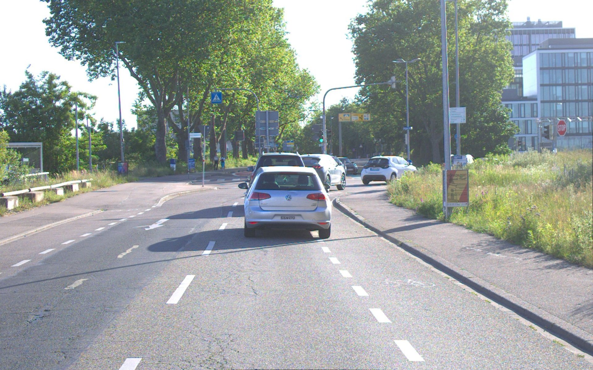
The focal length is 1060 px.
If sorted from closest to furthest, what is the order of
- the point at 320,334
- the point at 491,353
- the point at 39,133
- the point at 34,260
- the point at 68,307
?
the point at 491,353, the point at 320,334, the point at 68,307, the point at 34,260, the point at 39,133

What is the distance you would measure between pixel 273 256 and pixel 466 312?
6.80 m

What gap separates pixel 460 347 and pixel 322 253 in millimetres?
9401

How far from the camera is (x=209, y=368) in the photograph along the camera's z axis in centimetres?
812

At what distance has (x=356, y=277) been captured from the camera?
14.9 meters

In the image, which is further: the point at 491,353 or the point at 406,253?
the point at 406,253

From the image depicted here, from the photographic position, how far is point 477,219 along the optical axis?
2550 cm

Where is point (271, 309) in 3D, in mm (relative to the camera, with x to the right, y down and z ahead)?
(-246, 1368, 11379)

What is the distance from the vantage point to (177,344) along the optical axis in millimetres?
9041

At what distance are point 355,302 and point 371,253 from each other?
22.4 ft

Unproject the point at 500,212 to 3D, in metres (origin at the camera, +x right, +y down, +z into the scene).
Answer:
(4.61, 0.70, 23.70)

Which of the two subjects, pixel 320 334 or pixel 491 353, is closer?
pixel 491 353

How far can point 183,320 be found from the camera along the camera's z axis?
10.4 metres

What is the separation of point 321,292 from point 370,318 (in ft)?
7.23

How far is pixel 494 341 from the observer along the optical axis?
31.1 ft

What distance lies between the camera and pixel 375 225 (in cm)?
2679

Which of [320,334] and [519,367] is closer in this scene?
[519,367]

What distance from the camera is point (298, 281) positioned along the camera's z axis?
14.0 meters

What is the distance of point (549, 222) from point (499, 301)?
6851mm

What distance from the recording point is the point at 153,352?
8698 mm

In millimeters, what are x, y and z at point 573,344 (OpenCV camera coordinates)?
(2461, 1434, 9337)

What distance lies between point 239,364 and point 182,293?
431 cm

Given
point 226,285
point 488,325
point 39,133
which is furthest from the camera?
point 39,133
